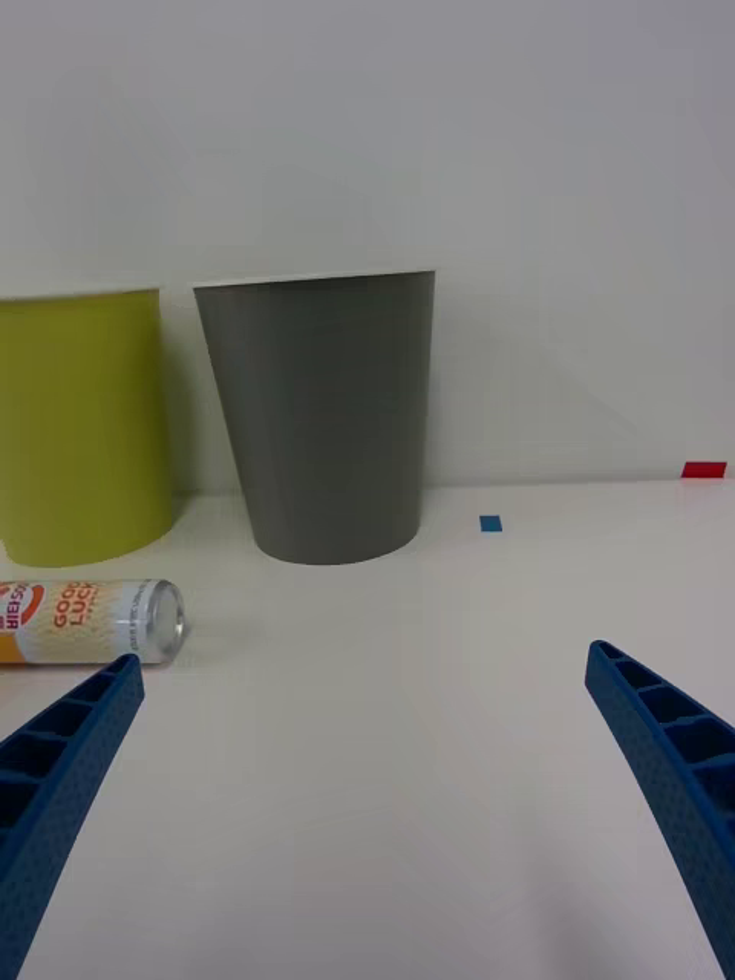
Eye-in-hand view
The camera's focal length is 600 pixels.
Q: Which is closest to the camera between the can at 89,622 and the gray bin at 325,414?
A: The can is in front.
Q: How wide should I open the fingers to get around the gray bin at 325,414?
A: roughly 16.9 cm
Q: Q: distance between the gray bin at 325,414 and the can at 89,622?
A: Straight line: 21.5 cm.
